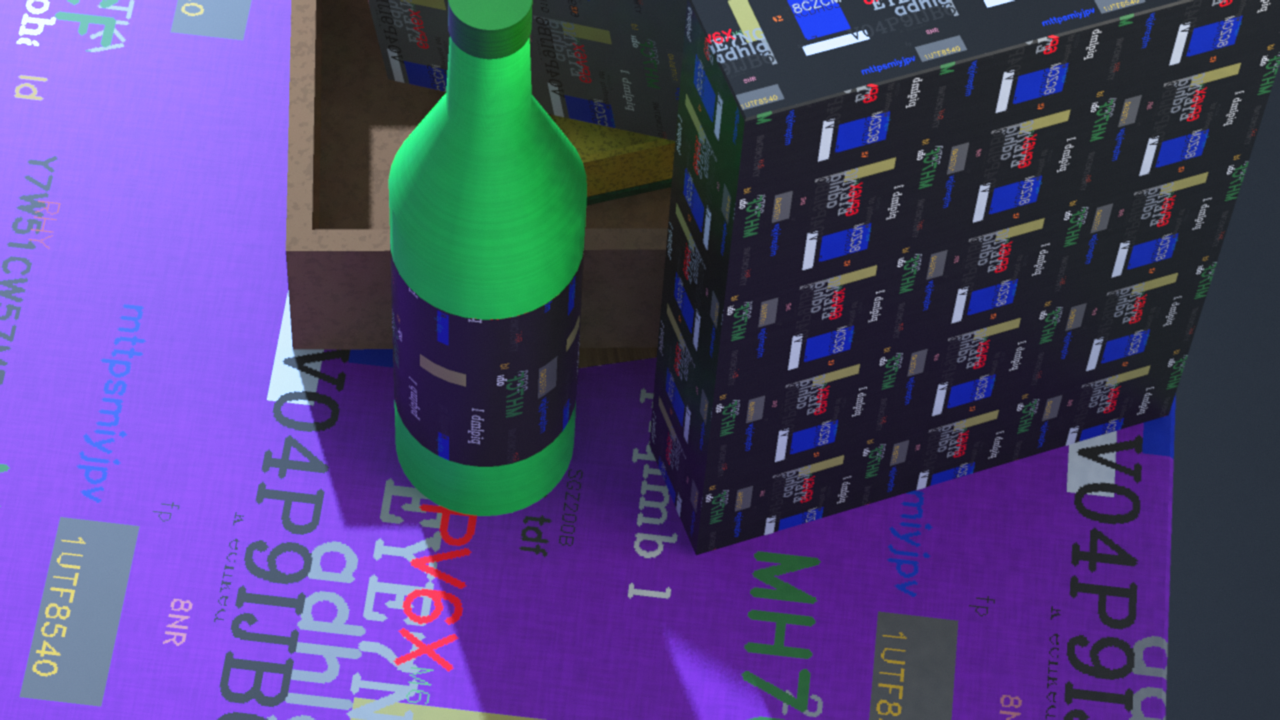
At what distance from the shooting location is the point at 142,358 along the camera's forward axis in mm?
1549

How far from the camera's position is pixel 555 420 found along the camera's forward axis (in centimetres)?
147.5

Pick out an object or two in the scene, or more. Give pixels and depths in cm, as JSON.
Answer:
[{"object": "bottle", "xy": [486, 277], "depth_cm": 136.3}]

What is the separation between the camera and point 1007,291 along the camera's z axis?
1415 mm

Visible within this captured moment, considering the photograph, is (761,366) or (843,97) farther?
(761,366)

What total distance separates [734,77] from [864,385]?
0.706ft

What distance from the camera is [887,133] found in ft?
4.232

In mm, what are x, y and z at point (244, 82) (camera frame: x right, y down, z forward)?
(-179, -126, 1631)

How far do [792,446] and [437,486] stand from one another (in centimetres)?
15.4

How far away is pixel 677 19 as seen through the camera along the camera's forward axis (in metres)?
1.481

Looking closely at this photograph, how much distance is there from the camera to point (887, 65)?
1.266 meters

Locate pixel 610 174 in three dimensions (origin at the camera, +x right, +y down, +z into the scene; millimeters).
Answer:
(-13, -81, 1582)

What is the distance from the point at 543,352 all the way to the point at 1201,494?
1.245 meters

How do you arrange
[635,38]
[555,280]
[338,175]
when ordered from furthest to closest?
[338,175], [635,38], [555,280]

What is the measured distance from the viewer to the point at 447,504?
1511mm

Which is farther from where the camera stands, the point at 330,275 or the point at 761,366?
the point at 330,275

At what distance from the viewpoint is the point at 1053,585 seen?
1507 mm

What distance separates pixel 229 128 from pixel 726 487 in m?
0.308
